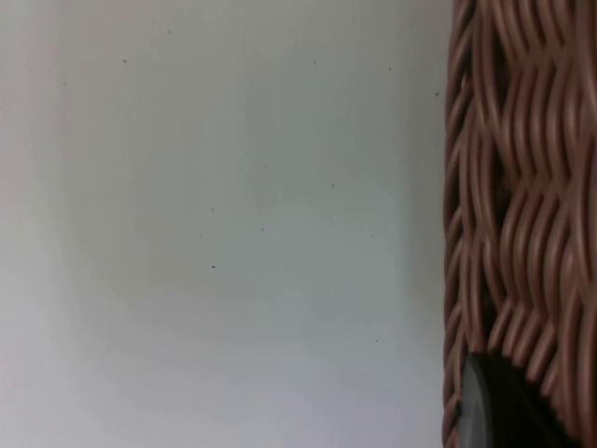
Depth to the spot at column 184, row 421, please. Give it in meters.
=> 0.263 meters.
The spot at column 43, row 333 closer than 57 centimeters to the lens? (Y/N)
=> Y.
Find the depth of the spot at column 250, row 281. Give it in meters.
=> 0.263 meters.
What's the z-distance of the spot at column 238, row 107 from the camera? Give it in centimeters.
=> 24.7 centimeters.
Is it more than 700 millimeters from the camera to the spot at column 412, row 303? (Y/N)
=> N.
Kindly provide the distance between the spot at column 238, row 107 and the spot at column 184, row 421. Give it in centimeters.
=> 14.3 centimeters.
